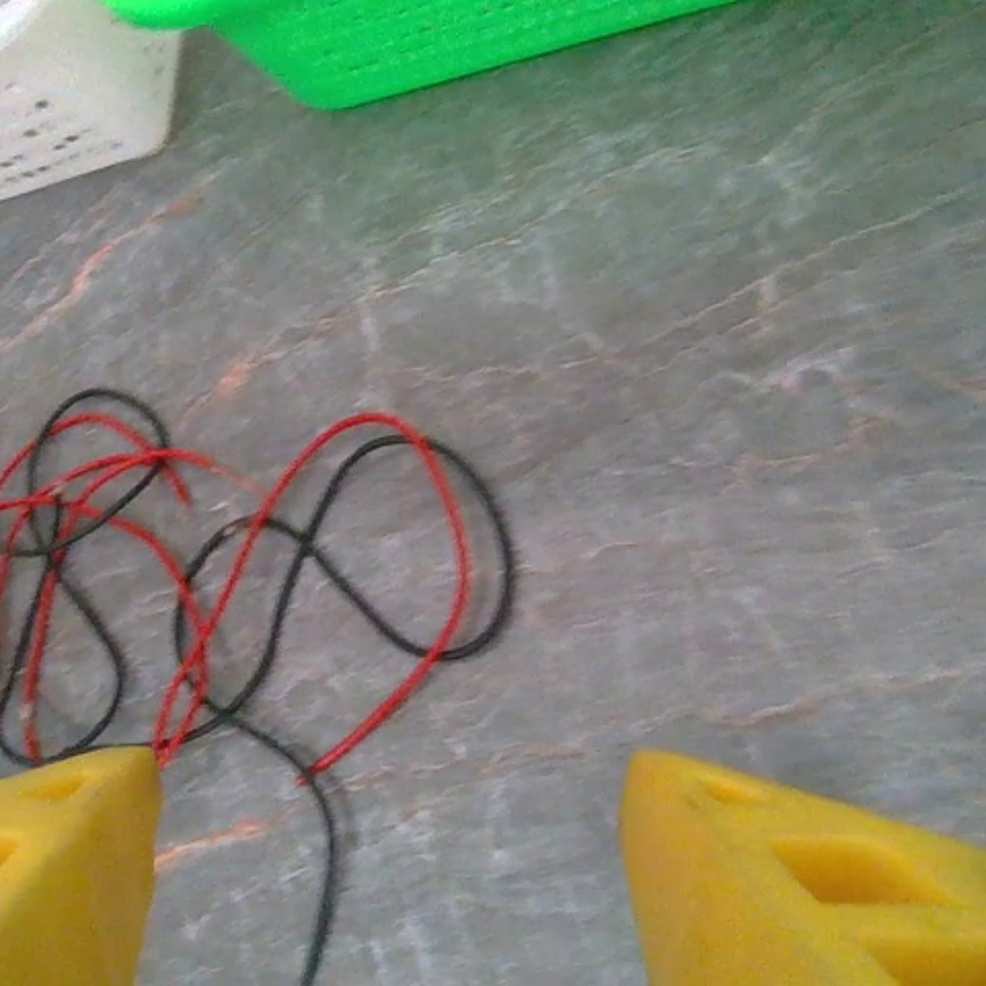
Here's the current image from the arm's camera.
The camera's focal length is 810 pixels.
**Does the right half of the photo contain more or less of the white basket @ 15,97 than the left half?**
less

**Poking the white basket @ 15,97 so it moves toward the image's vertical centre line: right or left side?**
left

